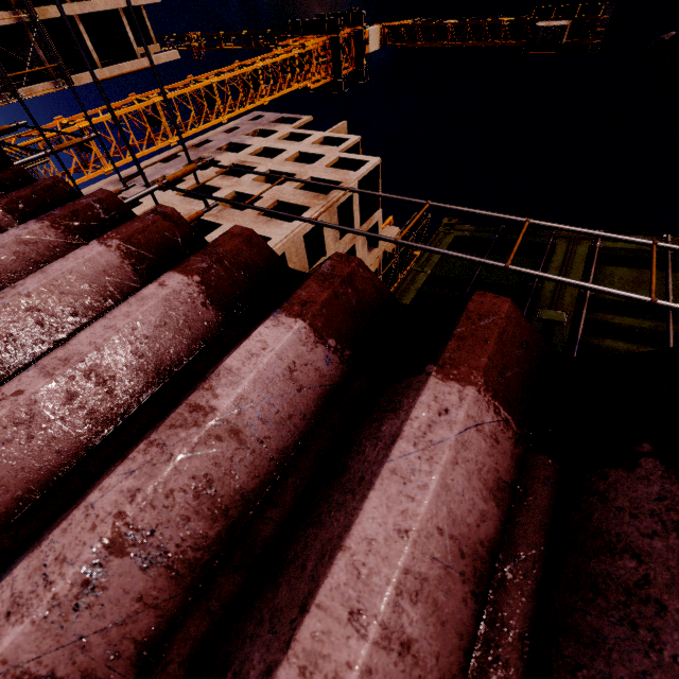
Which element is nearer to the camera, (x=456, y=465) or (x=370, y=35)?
(x=456, y=465)

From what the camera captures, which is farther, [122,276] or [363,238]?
[363,238]

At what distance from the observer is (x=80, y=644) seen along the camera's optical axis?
59 centimetres

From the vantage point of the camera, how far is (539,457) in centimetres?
82

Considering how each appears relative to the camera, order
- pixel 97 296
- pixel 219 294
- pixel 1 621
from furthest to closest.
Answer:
pixel 97 296 → pixel 219 294 → pixel 1 621

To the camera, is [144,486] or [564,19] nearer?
[144,486]

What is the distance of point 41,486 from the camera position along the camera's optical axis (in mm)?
864

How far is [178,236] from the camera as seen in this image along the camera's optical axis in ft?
5.15

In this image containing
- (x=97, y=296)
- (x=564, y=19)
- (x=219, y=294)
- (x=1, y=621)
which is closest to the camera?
(x=1, y=621)

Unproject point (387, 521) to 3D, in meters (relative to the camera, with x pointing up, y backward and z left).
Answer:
(-0.33, -0.62, -0.09)

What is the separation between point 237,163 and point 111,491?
3235 cm

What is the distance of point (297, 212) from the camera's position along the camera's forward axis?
23.5 m

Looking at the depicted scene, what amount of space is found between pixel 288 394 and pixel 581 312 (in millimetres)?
2332

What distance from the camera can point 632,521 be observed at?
636 millimetres

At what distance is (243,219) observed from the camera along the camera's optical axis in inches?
848

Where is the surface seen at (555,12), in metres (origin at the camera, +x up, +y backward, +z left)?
(30.88, -32.03, -20.37)

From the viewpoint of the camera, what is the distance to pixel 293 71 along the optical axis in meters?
30.9

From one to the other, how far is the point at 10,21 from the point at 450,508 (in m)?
39.7

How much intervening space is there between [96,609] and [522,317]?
118cm

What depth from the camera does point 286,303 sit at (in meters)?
1.06

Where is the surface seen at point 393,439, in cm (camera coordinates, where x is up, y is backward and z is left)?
(-22, -74, -12)

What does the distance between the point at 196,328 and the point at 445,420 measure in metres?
0.87

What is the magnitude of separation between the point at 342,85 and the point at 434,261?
39.7 m
